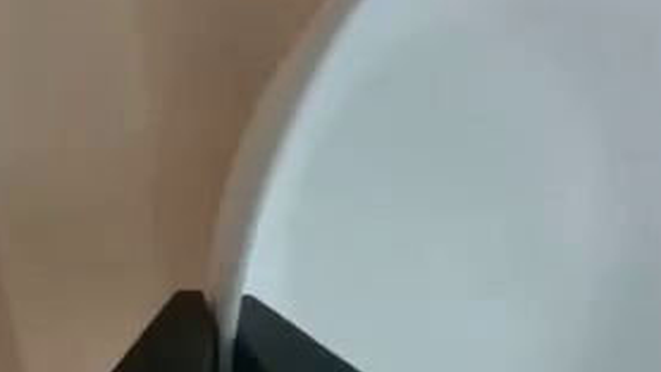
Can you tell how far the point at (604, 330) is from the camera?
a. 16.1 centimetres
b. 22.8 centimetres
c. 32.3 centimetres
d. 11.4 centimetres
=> a. 16.1 centimetres
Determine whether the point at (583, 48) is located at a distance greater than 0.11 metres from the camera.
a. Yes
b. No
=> a. Yes
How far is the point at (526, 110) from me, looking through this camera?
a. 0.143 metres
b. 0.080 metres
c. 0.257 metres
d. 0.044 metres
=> a. 0.143 metres
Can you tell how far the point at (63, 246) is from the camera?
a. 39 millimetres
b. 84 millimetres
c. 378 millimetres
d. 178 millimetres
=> d. 178 millimetres
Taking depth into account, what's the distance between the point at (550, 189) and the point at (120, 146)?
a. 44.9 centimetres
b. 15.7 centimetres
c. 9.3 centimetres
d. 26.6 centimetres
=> c. 9.3 centimetres
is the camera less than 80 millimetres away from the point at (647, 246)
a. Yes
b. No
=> b. No
